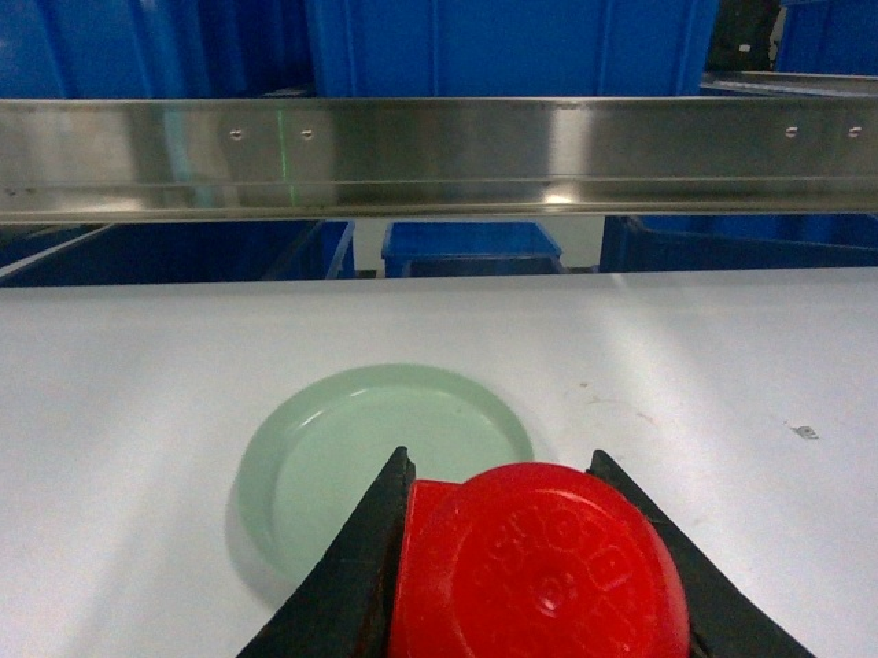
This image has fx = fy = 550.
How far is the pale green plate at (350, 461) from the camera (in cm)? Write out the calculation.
Physical span ≈ 18.7 cm
Edge pixels: (227, 532), (482, 386)
Span in pixels = √((482 − 227)² + (532 − 386)²) = 294 px
Depth = focal length × physical span / span in pixels = 550 × 18.7 / 294 = 35.0 cm
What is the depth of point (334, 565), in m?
0.068
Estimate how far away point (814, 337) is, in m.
0.487
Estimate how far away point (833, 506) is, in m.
0.342
